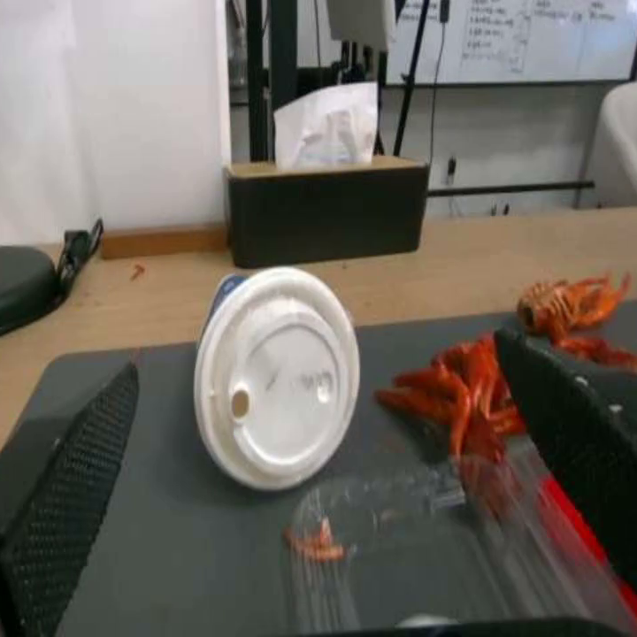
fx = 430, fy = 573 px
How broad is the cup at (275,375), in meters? Somewhere near 0.087 m.
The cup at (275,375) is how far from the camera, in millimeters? 211 mm, roughly.
